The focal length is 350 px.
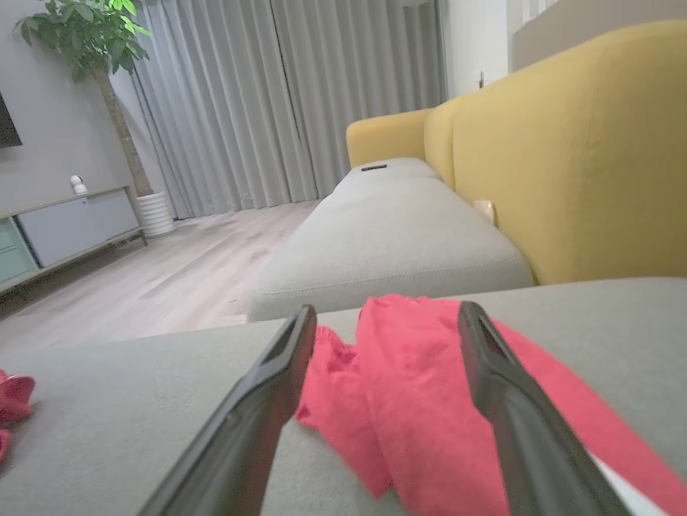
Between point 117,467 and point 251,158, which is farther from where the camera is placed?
point 251,158

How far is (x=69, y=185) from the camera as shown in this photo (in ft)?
9.428

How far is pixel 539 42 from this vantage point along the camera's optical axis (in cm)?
125.4

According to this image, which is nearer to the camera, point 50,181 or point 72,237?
point 72,237

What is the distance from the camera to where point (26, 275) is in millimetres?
2067

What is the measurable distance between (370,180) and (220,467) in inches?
65.36

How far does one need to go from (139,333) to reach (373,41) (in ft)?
10.350

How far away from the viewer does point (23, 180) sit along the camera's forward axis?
2.540m

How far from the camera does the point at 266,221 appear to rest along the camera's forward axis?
3.166 metres

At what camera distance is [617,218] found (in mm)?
495

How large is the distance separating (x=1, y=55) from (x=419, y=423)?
354.5 centimetres

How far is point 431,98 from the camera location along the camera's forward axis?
11.269 feet

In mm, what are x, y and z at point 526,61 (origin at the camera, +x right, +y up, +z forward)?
(731, 786, 1389)

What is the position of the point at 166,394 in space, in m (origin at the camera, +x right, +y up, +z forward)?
(-0.167, -0.129, 0.342)

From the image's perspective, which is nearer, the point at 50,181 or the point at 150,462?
the point at 150,462

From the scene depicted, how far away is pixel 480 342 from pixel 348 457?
0.133 m

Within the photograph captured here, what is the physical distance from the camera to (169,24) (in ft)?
11.555
